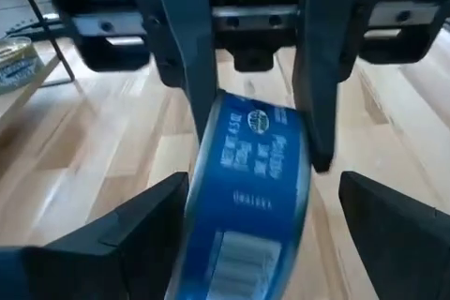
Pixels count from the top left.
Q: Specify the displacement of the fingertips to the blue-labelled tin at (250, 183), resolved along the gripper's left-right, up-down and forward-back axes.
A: 7 mm to the left, 14 mm up and 22 mm back
